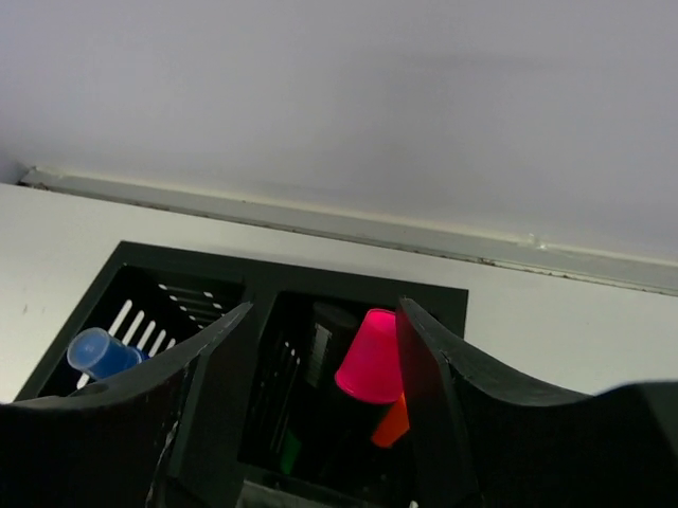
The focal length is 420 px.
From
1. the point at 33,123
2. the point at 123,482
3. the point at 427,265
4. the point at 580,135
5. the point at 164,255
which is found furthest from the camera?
the point at 33,123

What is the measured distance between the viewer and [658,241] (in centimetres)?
32.3

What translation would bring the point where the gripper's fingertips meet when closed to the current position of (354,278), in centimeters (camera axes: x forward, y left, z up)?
(4.9, -1.1, 0.9)

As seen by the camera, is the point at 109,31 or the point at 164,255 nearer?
the point at 164,255

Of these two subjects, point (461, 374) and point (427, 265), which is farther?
point (427, 265)

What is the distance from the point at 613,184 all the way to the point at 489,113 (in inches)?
4.15

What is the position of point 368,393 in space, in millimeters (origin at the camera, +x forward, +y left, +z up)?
(161, -10, -52)

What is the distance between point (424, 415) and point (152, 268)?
16.9 centimetres

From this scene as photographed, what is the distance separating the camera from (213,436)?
3.80 inches

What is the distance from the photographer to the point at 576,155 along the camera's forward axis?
286 millimetres

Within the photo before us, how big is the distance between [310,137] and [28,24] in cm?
25.0

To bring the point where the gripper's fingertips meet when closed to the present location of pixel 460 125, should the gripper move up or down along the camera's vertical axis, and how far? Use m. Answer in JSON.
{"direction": "up", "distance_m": 0.113}

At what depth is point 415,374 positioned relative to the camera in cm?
11.2

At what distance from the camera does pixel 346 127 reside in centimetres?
32.9

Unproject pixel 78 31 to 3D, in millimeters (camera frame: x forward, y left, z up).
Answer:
(330, 209, 180)

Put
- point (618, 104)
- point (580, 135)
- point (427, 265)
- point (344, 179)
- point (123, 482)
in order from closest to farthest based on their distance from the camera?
point (123, 482) → point (618, 104) → point (580, 135) → point (427, 265) → point (344, 179)

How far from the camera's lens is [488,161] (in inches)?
12.34

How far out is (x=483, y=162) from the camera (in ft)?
1.04

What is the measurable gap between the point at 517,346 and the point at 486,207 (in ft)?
0.39

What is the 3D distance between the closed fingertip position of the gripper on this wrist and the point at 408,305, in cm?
3.0

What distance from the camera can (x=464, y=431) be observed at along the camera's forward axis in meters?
0.07

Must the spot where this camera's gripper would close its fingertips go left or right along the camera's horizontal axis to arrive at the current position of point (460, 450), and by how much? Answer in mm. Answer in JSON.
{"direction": "right", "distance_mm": 25}

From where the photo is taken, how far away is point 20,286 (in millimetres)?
399

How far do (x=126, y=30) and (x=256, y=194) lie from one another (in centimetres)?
17.7

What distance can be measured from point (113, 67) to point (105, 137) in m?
0.11

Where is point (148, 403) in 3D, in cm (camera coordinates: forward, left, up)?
(6.6, 3.1, -2.3)

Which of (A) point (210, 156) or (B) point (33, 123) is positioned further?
(B) point (33, 123)
